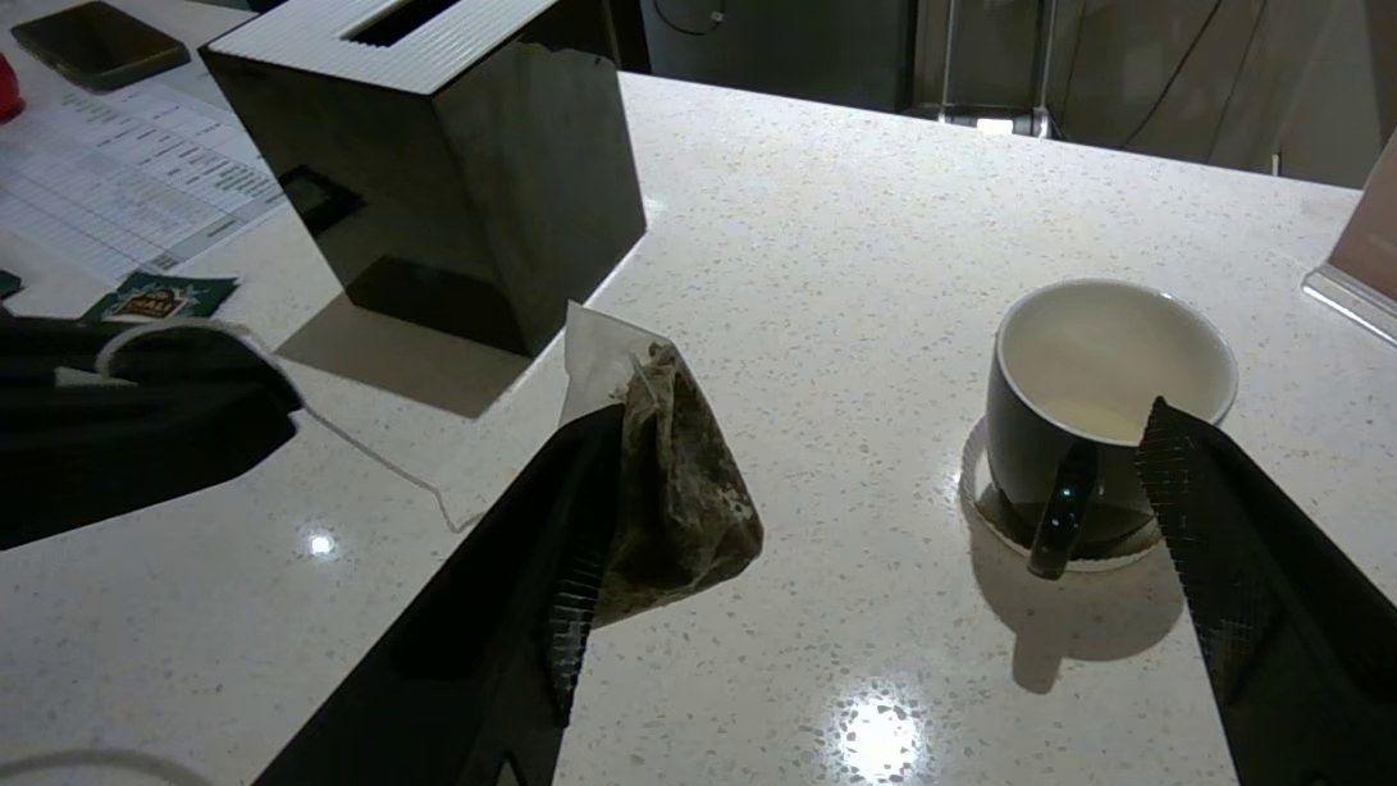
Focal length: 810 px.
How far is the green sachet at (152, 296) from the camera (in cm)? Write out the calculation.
Actual span ~ 8.0 cm
Endpoints: (103, 296), (228, 296)
Span in the image = 228 - 103 = 125 px
Distance = focal length * actual span / span in the image = 810 * 8.0 / 125 = 51.8 cm
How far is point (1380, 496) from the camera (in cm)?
37.4
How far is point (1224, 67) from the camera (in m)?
1.431
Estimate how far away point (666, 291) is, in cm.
48.9
